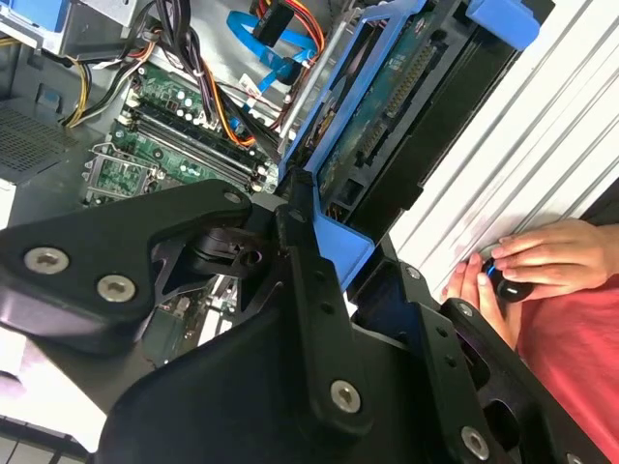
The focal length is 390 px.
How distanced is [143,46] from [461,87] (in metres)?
0.334

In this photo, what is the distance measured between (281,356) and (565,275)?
467 millimetres

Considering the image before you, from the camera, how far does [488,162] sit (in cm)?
44.8

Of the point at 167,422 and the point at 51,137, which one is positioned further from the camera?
the point at 51,137

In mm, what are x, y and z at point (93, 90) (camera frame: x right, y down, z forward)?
(-220, -144, 391)

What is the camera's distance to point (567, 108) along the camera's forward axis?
42.1cm

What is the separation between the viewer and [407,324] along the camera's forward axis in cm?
10.0

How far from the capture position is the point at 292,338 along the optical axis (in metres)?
0.073

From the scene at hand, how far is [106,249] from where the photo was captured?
7.2 centimetres

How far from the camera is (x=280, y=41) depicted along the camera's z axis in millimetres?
382

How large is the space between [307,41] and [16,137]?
10.42 inches

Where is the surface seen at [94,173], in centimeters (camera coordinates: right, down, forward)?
(-22.7, -6.0, 40.5)

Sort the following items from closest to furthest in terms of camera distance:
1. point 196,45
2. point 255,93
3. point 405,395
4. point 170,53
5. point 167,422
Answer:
point 167,422 < point 405,395 < point 196,45 < point 255,93 < point 170,53

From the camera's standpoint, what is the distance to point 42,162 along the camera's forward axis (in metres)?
0.320

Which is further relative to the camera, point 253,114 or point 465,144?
point 465,144

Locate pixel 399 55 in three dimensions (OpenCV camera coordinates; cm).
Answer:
(3.0, -5.7, 12.4)

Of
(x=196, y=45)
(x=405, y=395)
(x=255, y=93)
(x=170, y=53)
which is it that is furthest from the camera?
(x=170, y=53)

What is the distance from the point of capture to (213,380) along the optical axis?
0.063 metres

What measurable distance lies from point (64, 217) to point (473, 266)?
493 millimetres

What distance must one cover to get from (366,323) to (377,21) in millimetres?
124

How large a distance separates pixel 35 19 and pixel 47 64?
0.629 feet

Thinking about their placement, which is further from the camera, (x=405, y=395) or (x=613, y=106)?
(x=613, y=106)

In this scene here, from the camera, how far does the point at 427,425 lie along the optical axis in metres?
0.071
